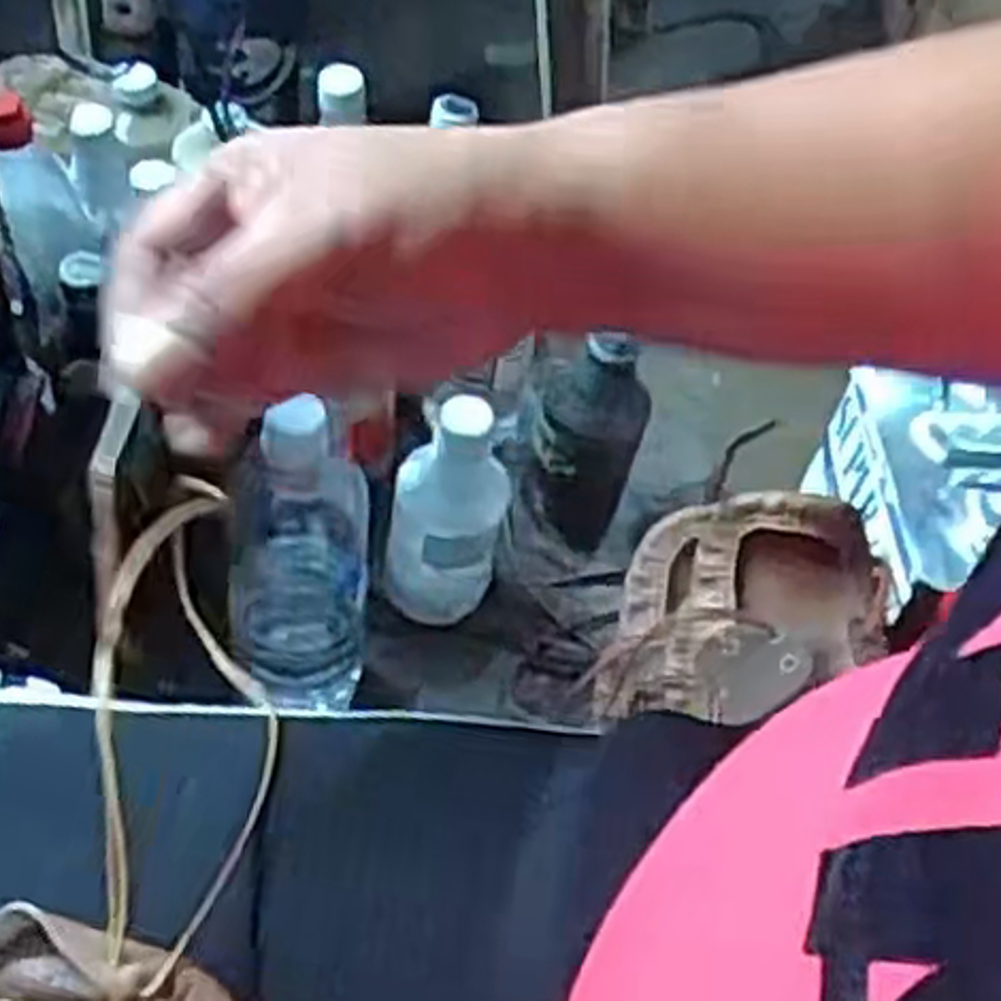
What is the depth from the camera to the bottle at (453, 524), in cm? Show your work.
Edge pixels: (468, 394), (432, 626)
True size parallel to the image plane ≈ 14.3 cm
Size in pixels = sqrt((468 - 432)^2 + (626 - 394)^2) = 235 px
Focal length ≈ 1380 px
Distance from the camera = focal length * true size / size in pixels = 1380 * 14.3 / 235 = 84.0 cm
